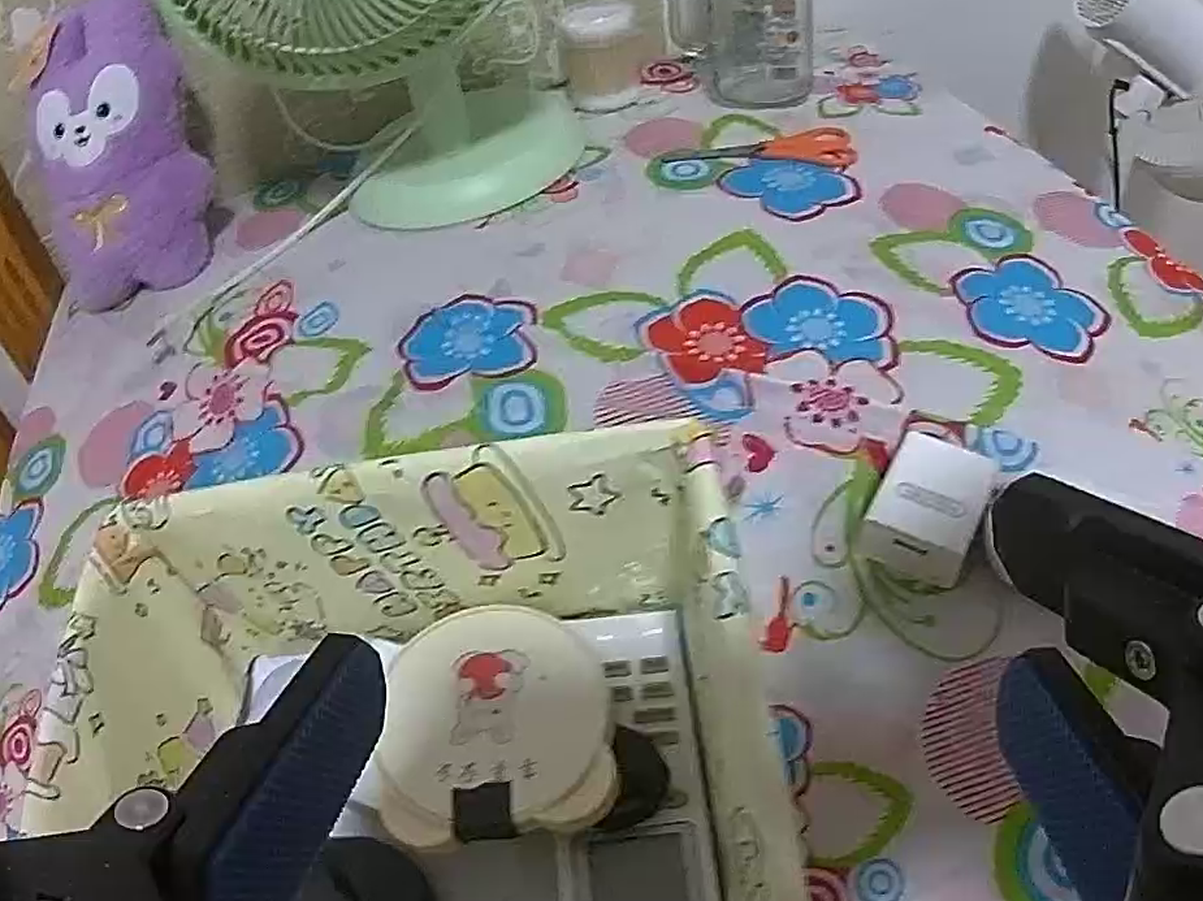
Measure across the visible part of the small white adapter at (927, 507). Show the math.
True size ≈ 5.2 cm
Edge pixels: (902, 573), (952, 443)
Size in the image = sqrt((952 - 902)^2 + (573 - 443)^2) = 139 px
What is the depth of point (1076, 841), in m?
0.076
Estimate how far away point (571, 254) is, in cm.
43.8
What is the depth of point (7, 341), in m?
0.482
